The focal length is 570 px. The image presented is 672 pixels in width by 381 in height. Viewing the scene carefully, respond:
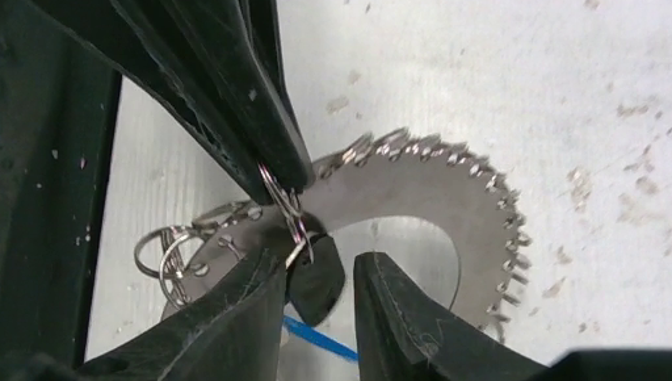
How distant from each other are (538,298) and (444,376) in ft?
0.688

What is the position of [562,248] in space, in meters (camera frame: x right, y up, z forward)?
(0.105, -0.027, 0.266)

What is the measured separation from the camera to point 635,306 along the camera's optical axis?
0.260 meters

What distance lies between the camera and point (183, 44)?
11.8 cm

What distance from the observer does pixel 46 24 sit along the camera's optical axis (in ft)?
0.949

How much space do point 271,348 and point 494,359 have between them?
0.066 meters

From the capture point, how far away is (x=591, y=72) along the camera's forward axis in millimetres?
289

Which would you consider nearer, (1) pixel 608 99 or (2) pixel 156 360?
(2) pixel 156 360

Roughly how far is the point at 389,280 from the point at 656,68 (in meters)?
0.245

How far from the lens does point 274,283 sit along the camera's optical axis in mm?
130

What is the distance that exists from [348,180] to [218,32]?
5.6 cm

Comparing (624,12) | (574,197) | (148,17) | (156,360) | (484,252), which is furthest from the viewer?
(624,12)

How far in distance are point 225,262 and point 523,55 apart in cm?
20.4

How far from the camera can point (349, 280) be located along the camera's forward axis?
0.846 feet

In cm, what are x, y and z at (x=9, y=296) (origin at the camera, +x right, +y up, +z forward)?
(-14.9, -4.8, 25.7)

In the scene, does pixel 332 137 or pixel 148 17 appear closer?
pixel 148 17

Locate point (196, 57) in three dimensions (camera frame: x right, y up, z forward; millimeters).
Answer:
(-30, 28, 121)

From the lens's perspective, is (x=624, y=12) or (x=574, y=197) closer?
(x=574, y=197)

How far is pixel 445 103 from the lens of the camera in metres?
0.284

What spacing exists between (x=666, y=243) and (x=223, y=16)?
0.242 m

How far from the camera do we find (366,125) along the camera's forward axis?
28.0cm

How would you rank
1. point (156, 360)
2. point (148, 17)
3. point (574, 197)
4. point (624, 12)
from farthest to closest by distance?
point (624, 12), point (574, 197), point (148, 17), point (156, 360)

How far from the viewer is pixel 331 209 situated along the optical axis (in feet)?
0.517
